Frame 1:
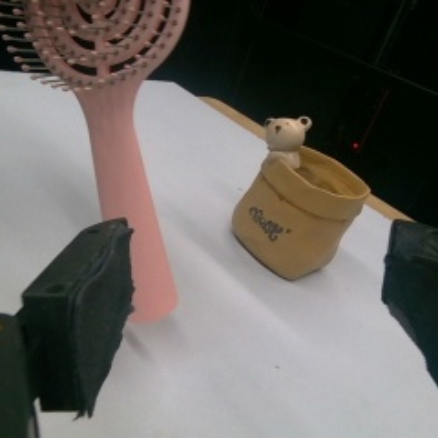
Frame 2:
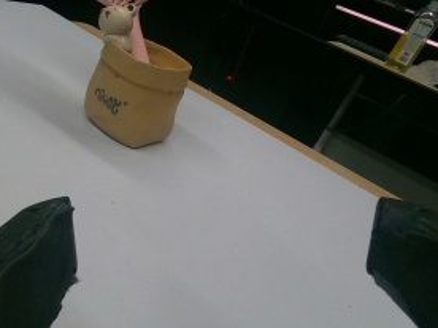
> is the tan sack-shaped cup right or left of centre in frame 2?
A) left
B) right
A) left
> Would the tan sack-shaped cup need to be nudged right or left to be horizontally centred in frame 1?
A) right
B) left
B) left
